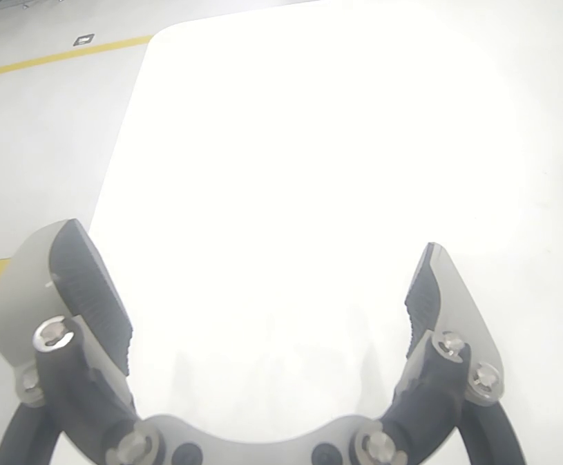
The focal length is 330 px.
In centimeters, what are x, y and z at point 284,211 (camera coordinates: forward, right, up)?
(28.2, 0.3, 1.8)

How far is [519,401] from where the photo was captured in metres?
0.185

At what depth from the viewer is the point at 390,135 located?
319 millimetres

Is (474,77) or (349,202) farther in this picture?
(474,77)

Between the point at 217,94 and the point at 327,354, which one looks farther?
the point at 217,94

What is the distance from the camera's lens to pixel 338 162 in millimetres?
307

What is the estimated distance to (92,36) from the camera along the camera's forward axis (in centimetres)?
225.4

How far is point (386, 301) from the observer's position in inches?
8.97

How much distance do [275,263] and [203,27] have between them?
41.9 centimetres

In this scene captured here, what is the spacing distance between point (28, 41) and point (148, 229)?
3198mm

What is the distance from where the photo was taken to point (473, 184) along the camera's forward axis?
10.89 inches

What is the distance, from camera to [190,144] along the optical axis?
344 millimetres

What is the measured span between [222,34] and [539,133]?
411 mm

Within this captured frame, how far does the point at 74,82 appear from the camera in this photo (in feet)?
6.352

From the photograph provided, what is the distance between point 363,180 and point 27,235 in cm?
152.4

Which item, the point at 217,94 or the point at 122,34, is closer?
the point at 217,94

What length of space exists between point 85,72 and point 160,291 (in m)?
2.333

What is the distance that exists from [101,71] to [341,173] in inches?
88.18

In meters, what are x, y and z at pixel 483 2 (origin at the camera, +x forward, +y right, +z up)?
(0.442, 0.276, 0.314)

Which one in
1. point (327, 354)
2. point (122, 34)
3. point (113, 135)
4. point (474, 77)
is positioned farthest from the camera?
point (122, 34)

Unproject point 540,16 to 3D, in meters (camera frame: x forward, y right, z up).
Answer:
(0.411, 0.333, 0.276)

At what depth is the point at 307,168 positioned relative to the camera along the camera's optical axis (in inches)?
12.08

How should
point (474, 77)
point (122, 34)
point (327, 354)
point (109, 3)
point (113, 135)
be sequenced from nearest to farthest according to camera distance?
1. point (327, 354)
2. point (474, 77)
3. point (113, 135)
4. point (122, 34)
5. point (109, 3)
